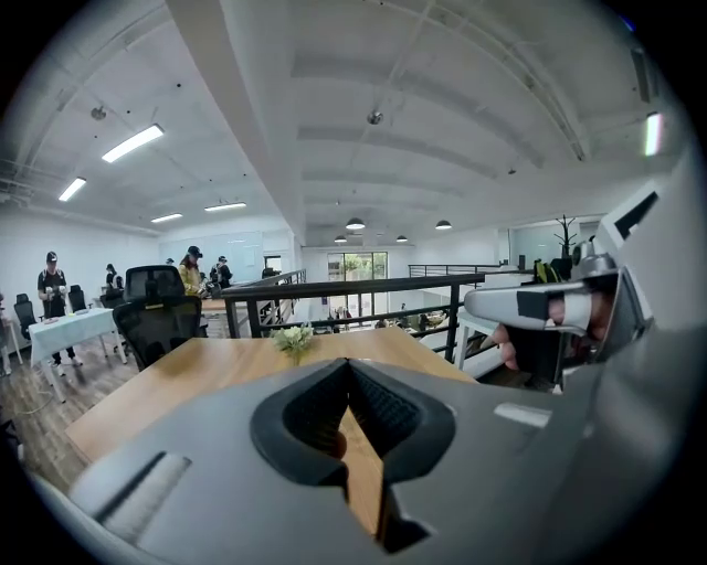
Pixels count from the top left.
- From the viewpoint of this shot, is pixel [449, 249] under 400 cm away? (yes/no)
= no
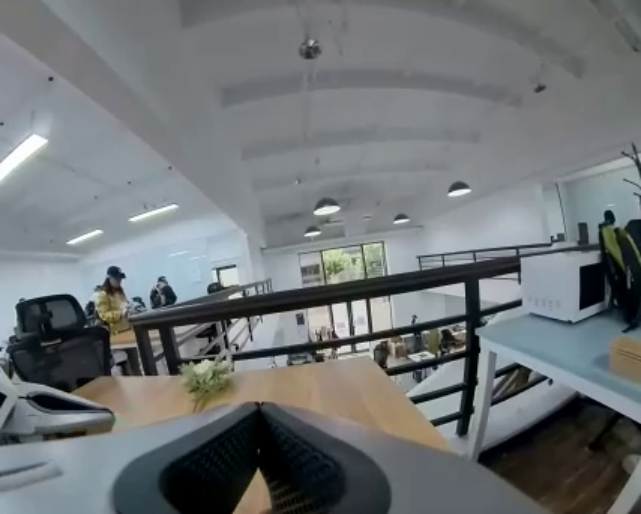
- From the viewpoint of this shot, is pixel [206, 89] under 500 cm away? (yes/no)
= yes
